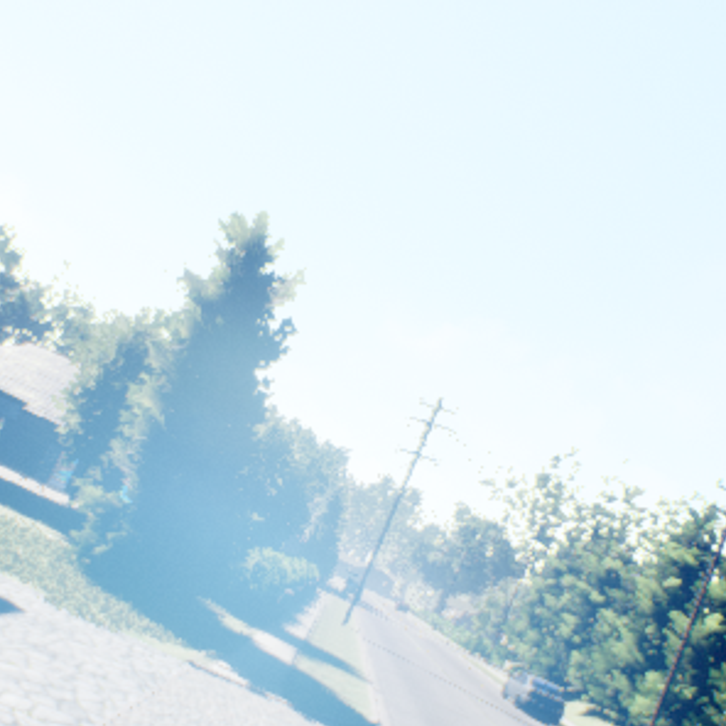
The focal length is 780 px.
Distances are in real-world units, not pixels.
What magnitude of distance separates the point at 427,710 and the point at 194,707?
12.3 m

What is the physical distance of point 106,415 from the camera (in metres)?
25.8

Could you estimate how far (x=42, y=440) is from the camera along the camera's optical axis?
44.4 metres

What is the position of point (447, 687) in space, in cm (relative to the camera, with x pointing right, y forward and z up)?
(317, 2940, -1265)

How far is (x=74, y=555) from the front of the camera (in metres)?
18.8

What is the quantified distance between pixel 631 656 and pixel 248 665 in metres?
30.3

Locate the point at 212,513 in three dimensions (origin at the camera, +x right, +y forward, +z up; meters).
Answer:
(-3.77, 18.69, -3.78)

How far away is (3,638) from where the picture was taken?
9.16 metres

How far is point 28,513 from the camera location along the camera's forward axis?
935 inches

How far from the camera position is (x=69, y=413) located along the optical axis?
82.7 ft

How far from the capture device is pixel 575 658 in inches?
1752

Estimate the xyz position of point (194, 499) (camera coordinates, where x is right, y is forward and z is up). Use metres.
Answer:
(-4.22, 18.82, -3.44)

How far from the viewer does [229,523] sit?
17640mm

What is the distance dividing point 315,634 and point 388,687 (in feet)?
16.8

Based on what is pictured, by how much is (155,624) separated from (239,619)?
24.8 feet

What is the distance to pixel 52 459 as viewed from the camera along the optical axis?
143 ft
